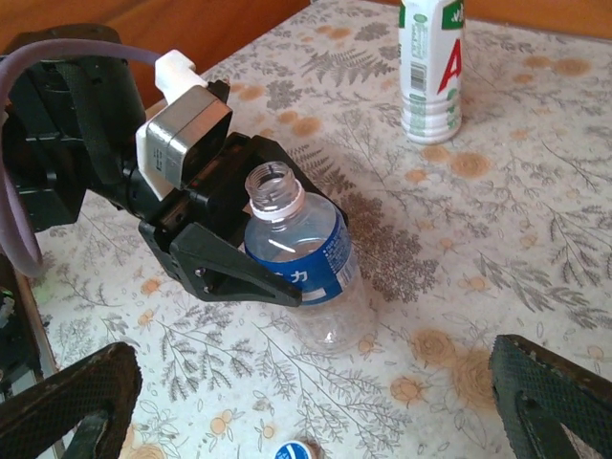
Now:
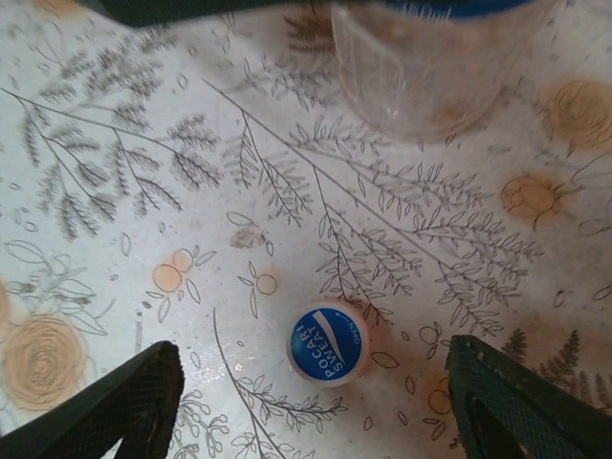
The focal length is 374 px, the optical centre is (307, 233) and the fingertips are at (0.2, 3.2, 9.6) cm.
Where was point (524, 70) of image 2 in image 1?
[403, 323]
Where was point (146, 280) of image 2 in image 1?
[207, 426]
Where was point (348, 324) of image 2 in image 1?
[304, 454]
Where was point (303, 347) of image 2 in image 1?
out of view
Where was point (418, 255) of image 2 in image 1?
[347, 419]
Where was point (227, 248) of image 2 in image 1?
[250, 410]
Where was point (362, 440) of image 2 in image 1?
out of view
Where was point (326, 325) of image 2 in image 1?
[292, 453]
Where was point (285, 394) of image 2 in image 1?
out of view
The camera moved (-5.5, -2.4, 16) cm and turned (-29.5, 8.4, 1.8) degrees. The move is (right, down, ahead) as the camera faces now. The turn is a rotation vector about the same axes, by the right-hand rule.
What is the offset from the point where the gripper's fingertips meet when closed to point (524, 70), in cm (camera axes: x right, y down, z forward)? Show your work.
Same point in image 1: (403, 323)
Lens distortion: small
With the camera's turn undone = (403, 323) rotated by (29.5, -8.4, -1.8) degrees = (346, 124)
Disparity in x = 346 - 524 = -178 px
Pixels from centre = 346 - 307 = 39 px
Depth = (focal length · move right - pixels from centre · move ahead) / disparity = (374 · (-5.5) - 39 · 16) / (-178) = (-2057 - 624) / (-178) = -2681 / (-178) = 15.1 cm
Right of the camera ≈ 8.9 cm
Down from the camera ≈ -6.7 cm
From the fingertips = (right, down, depth) - fingertips = (8.9, -6.7, 15.1) - (0.2, 3.2, 9.6) = (8.7, -9.9, 5.5) cm
Between the fingers? no
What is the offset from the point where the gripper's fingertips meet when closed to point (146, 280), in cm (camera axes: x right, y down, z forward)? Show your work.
Same point in image 1: (207, 426)
Lens distortion: small
With the camera's turn undone = (207, 426) rotated by (29.5, -8.4, -1.8) degrees = (163, 226)
Disparity in y = 226 - 280 = -54 px
Pixels from centre = 226 - 233 = -7 px
Depth = (focal length · move down - pixels from centre · move ahead) / disparity = (374 · (-2.4) - (-7) · 16) / (-54) = (-897.6 - (-112)) / (-54) = -785.6 / (-54) = 14.5 cm
Right of the camera = (x - centre x) · depth / focal length = (146 - 307) · 14.5 / 374 = -6.2 cm
Down from the camera = (y - centre y) · depth / focal length = (280 - 233) · 14.5 / 374 = 1.8 cm
From the fingertips = (right, down, depth) - fingertips = (-6.2, 1.8, 14.5) - (0.2, 3.2, 9.6) = (-6.4, -1.4, 4.9) cm
Between the fingers? no
